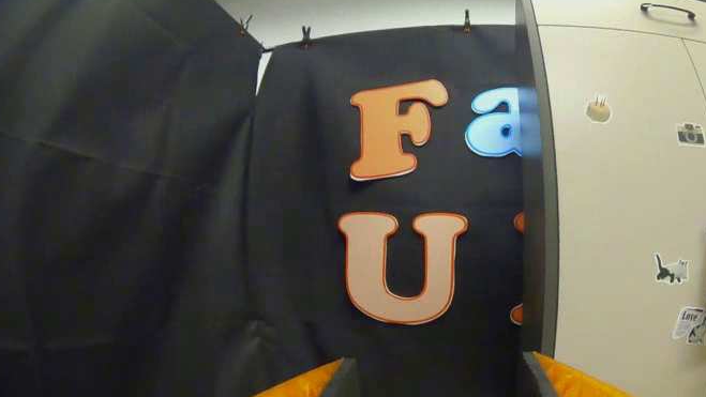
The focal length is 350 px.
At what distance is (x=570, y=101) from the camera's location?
377mm

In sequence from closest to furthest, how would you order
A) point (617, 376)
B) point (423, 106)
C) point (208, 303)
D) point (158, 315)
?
1. point (617, 376)
2. point (158, 315)
3. point (208, 303)
4. point (423, 106)

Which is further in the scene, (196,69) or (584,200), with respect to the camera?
(196,69)

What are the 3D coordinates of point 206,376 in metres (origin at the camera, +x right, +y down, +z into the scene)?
(-0.384, 0.466, 0.670)

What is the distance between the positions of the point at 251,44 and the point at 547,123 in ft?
3.349

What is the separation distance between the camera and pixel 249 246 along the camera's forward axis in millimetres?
922

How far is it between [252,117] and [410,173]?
54.4 cm

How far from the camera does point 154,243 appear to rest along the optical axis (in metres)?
0.638

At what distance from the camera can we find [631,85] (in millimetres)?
341

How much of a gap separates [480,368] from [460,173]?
0.593 metres

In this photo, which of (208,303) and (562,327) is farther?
(208,303)

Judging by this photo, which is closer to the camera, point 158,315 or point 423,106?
point 158,315

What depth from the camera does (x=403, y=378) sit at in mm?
814

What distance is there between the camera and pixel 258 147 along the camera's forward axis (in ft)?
3.279

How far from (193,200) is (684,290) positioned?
0.953 metres

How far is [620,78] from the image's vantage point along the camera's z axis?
13.79 inches

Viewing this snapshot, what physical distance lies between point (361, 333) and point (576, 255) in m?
0.687

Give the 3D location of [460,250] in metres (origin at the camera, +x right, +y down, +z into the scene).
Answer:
(0.265, 0.150, 0.816)

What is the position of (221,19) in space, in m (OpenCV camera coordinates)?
(-0.440, -0.604, 0.864)

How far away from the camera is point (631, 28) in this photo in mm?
353

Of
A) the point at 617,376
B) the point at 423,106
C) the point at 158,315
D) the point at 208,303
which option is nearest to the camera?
the point at 617,376

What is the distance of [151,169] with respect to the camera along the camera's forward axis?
65.0 cm

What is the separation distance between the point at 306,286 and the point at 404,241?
31.7cm
